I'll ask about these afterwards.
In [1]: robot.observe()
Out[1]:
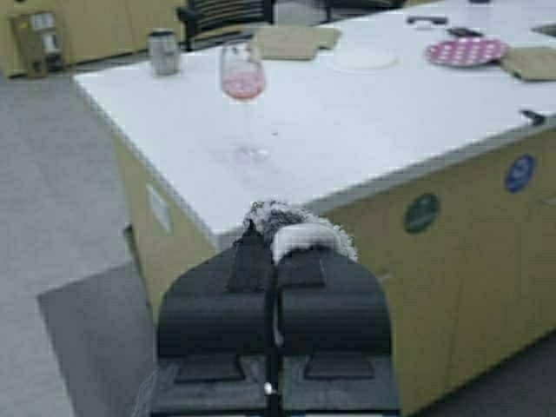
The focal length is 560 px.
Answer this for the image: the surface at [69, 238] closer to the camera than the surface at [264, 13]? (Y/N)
Y
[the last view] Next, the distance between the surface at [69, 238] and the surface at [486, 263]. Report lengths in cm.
about 168 centimeters
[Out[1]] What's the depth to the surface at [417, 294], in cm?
about 124 centimeters
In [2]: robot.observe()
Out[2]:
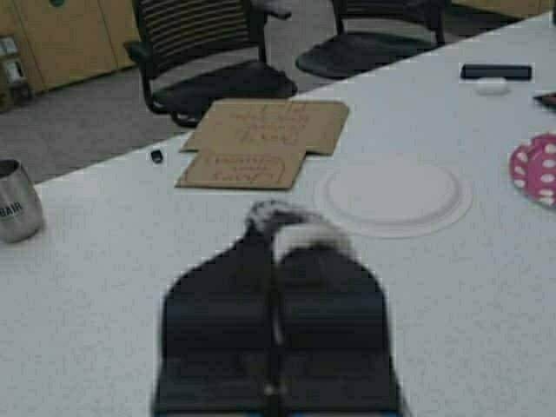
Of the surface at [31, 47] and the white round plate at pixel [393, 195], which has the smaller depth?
the white round plate at pixel [393, 195]
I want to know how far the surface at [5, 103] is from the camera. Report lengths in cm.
about 329 centimeters
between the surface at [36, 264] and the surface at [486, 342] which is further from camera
the surface at [36, 264]
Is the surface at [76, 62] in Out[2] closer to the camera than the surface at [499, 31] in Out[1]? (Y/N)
N
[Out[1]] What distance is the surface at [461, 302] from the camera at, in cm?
about 135 centimeters
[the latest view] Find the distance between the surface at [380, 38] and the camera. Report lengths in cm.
about 203 centimeters
